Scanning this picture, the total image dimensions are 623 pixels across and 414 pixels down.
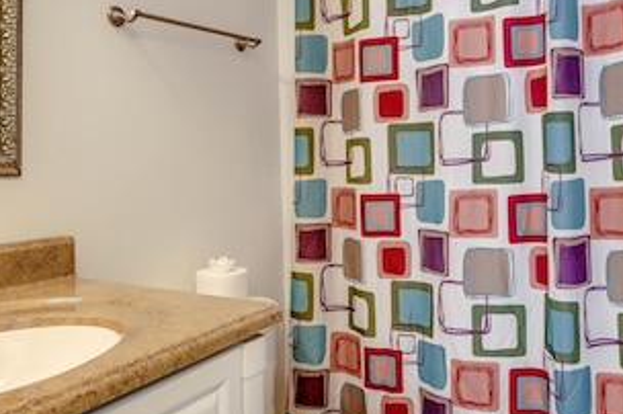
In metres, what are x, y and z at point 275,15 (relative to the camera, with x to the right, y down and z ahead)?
(-0.12, -0.65, 1.93)

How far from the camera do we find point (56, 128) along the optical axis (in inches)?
51.9

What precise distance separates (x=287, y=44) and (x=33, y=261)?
1.07 meters

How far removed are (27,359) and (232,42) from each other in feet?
3.40

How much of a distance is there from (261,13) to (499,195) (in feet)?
3.08

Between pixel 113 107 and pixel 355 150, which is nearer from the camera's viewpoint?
pixel 113 107

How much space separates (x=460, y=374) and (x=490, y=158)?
61 cm

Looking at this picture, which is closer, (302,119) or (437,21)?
(437,21)

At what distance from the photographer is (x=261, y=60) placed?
6.17 feet

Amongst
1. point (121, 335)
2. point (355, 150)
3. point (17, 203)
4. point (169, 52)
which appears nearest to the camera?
point (121, 335)

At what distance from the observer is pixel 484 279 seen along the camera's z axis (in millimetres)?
1661

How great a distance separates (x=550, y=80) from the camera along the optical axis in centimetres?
147

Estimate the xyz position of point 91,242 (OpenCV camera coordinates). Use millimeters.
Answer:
(-498, 73, 1413)

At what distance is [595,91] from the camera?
1.45 meters

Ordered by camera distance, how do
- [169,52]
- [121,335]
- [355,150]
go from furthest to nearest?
[355,150]
[169,52]
[121,335]

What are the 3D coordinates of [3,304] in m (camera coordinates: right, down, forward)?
(-0.54, 0.16, 1.12)

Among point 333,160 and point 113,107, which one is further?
point 333,160

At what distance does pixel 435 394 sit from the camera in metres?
1.79

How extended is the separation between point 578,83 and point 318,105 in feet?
2.68

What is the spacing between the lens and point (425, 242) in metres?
1.75

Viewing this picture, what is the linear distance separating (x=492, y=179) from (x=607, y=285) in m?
0.38

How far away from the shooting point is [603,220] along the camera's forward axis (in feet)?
4.81

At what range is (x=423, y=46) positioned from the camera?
1689 millimetres
